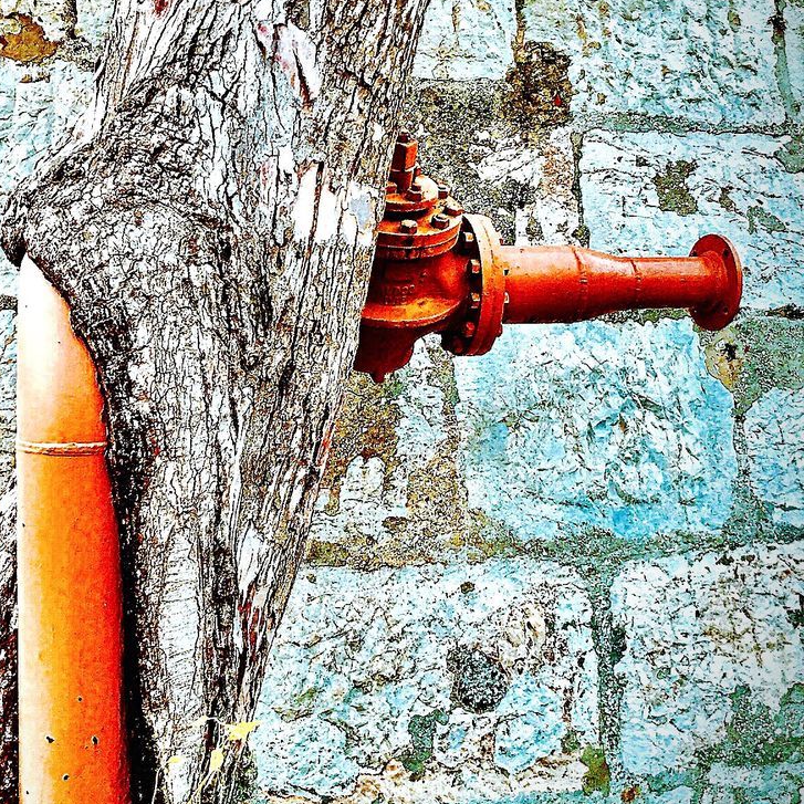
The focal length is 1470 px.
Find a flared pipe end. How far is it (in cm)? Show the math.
Pixel: (727, 280)
Endpoints: (719, 233), (719, 330)
Size in pixels = 330 - 233 = 97 px
Physical size ≈ 12.6 cm
Depth = focal length × physical size / size in pixels = 1470 × 12.6 / 97 = 190.9 cm
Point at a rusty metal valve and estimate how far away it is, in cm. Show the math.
Pixel: (510, 281)
Endpoints: (374, 270), (739, 286)
Size in pixels = √((739 - 374)² + (286 - 270)²) = 365 px
Physical size ≈ 44.5 cm
Depth = focal length × physical size / size in pixels = 1470 × 44.5 / 365 = 179.2 cm
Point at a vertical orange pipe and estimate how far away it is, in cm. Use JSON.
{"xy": [69, 644], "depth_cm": 149.7}
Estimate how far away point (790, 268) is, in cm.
241.2
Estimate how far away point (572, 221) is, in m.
2.327
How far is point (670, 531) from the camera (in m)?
2.339
